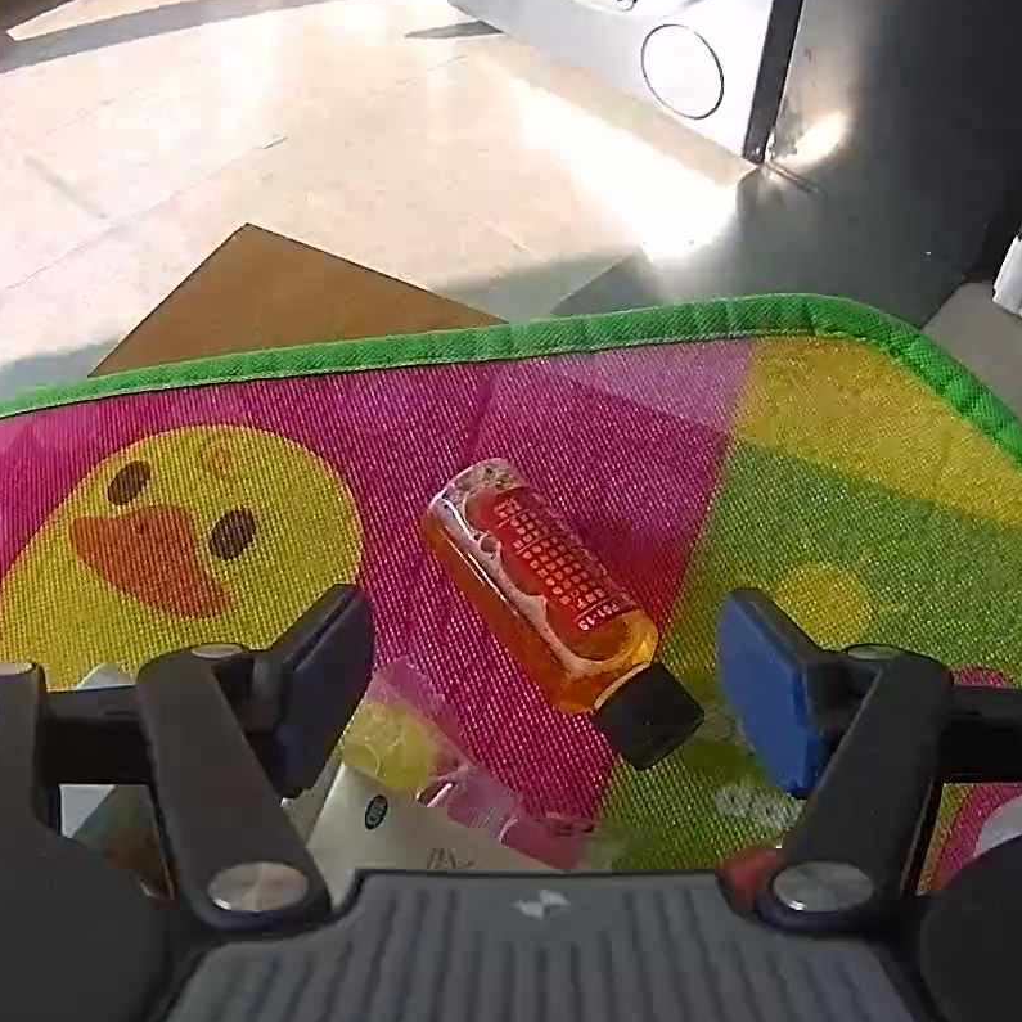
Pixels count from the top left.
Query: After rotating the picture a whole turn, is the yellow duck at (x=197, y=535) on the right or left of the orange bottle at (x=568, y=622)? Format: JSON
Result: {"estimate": "left"}
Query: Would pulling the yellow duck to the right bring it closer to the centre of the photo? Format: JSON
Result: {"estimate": "yes"}
